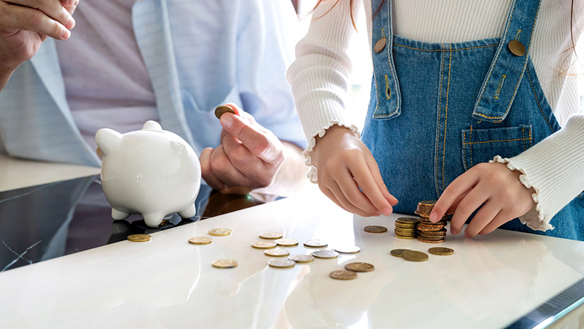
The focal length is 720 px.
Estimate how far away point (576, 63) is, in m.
0.744
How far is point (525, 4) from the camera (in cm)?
71.2
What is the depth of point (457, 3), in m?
0.749
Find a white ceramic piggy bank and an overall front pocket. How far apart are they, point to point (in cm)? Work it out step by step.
White ceramic piggy bank: at (149, 173), depth ≈ 68.6 cm
Overall front pocket: at (493, 144), depth ≈ 73.5 cm
Offset in the image plane ≈ 34.4 cm
Depth offset = 73.5 - 68.6 = 4.9 cm
Distance = sqrt(offset in the image plane^2 + depth offset^2) = sqrt(34.4^2 + 4.9^2) = 34.7 cm
